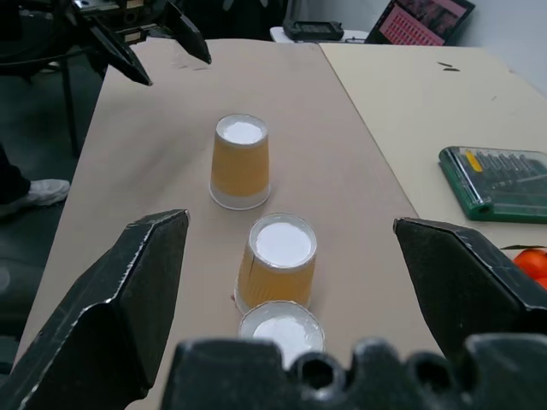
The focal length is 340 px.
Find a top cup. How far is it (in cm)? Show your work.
Pixel: (240, 171)
Edges: (239, 114), (239, 209)
Span in the image = 209 - 114 = 95 px
Physical span ≈ 10.4 cm
Depth = focal length × physical span / span in the image = 340 × 10.4 / 95 = 37.2 cm
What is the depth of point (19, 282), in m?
0.441
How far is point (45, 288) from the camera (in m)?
0.303
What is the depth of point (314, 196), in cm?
43.2
